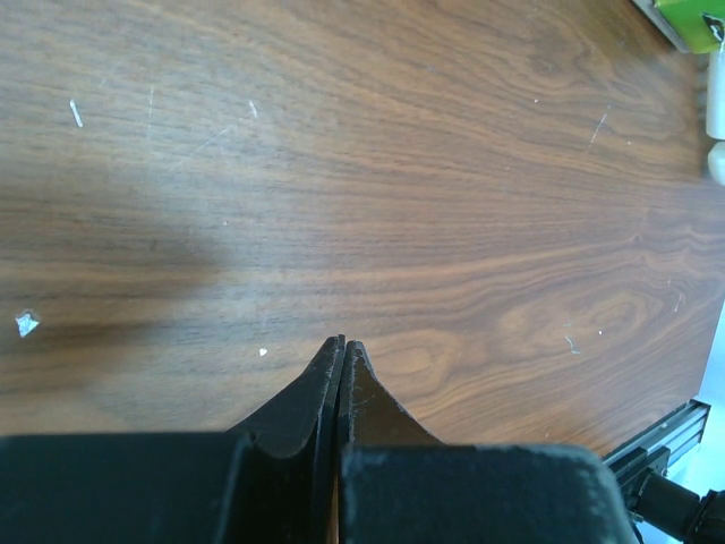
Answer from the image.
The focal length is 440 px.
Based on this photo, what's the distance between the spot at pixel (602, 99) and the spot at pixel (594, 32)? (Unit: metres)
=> Approx. 0.049 m
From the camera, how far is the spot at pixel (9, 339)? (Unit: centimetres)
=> Approx. 14.2 cm
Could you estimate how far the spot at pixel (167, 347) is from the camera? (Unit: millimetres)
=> Approx. 173 mm
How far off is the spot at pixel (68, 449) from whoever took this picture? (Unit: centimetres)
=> Approx. 3.2 cm
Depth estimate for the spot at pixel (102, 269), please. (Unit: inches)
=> Approx. 6.0 in
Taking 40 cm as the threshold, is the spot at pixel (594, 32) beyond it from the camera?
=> No
